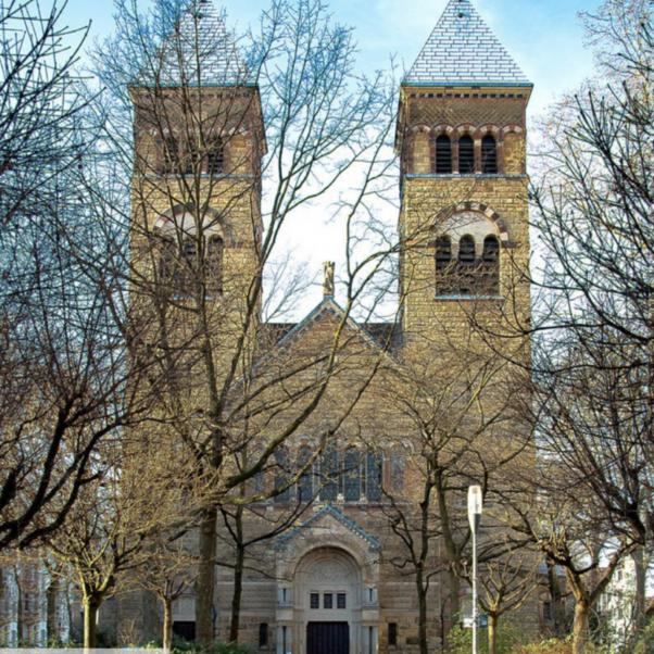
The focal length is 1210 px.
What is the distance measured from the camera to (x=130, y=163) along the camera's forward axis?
19.1 meters

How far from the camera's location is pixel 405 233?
20.8m

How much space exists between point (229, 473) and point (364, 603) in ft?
39.6

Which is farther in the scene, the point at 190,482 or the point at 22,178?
the point at 190,482

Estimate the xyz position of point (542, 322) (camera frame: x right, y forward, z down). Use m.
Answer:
(2.69, 15.13, -0.06)

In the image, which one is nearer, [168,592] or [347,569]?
[168,592]

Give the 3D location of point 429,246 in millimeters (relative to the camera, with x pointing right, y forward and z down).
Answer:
(1644, 19422, -1296)

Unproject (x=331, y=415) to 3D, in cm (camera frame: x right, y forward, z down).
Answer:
(15, 3641, 266)

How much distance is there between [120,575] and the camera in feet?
72.2

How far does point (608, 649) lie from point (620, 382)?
887 centimetres

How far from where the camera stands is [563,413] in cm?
1394

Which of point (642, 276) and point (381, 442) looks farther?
point (381, 442)

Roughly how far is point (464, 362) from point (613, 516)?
1040 centimetres

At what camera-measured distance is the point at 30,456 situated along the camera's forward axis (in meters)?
11.7

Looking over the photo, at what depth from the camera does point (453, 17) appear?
47.1 meters

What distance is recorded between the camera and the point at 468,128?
4381 centimetres

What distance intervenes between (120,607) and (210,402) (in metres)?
21.9

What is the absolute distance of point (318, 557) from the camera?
3988 centimetres

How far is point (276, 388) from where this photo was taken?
30453mm

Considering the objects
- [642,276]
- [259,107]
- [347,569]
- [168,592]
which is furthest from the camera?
[347,569]

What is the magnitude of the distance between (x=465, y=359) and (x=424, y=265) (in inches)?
621

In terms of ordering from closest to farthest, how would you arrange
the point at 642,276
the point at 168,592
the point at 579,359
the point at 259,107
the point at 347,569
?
1. the point at 642,276
2. the point at 579,359
3. the point at 259,107
4. the point at 168,592
5. the point at 347,569

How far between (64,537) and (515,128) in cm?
3065
